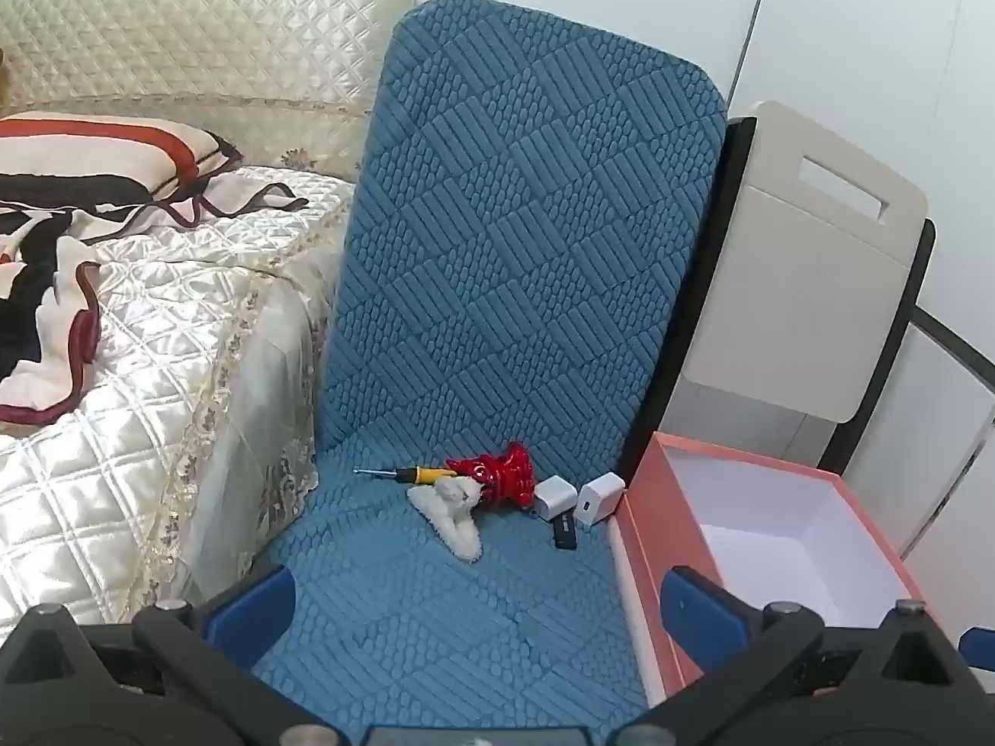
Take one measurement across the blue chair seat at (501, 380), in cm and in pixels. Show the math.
Real size: about 37.6 cm
Edges: (325, 356), (641, 400)
Apparent size = sqrt((641 - 325)^2 + (400 - 356)^2) = 319 px
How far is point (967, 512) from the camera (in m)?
0.526
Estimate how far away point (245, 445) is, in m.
0.473
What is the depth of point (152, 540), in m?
0.330
